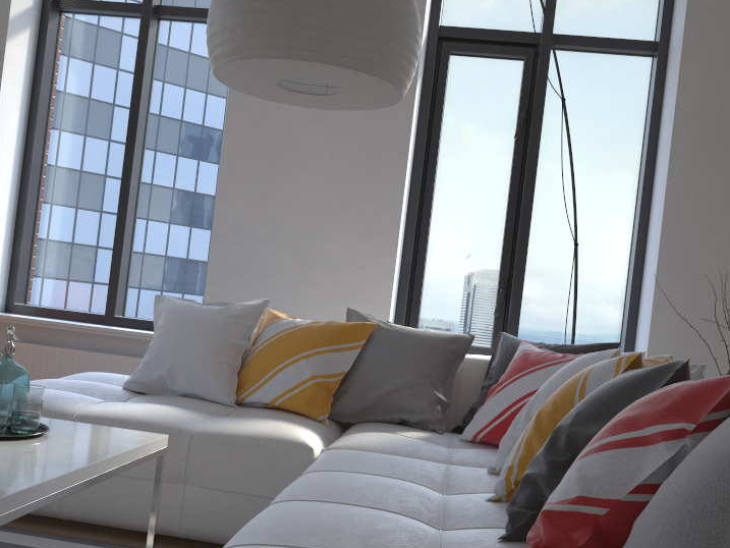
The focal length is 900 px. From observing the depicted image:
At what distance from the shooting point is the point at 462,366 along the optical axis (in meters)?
3.73

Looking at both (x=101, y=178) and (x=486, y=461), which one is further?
(x=101, y=178)

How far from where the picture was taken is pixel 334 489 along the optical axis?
212cm

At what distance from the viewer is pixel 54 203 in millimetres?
5415

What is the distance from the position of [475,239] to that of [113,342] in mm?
2115

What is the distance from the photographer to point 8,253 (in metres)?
5.26

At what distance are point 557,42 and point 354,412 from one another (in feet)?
8.71

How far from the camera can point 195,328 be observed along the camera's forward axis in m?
3.62

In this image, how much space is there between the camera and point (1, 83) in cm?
500

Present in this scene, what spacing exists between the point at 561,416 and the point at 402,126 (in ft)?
9.15

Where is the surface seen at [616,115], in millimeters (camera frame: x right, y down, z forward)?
(1395, -878, 5079)

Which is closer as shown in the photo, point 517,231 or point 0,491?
point 0,491

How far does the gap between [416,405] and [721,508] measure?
2421mm

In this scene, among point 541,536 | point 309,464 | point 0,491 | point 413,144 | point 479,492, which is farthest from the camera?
point 413,144

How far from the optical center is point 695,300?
453 centimetres

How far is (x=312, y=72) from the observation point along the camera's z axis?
7.83ft

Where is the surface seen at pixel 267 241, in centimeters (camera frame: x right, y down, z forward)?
(-52, -17, 478)

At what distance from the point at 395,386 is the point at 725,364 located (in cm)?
195

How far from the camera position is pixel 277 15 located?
226cm

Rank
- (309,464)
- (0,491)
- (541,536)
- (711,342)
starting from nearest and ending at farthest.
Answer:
(541,536), (0,491), (309,464), (711,342)

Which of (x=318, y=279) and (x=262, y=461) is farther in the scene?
(x=318, y=279)

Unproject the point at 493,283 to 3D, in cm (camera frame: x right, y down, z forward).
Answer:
(72, 6, 510)

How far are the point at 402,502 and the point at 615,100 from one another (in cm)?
360
